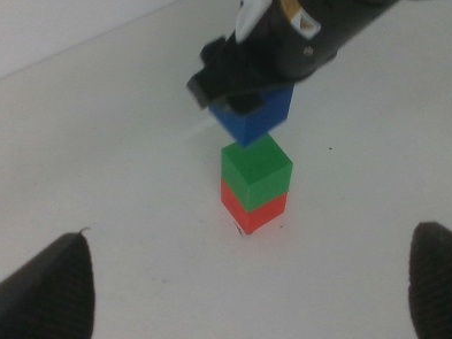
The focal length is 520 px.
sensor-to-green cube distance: 0.487 metres.
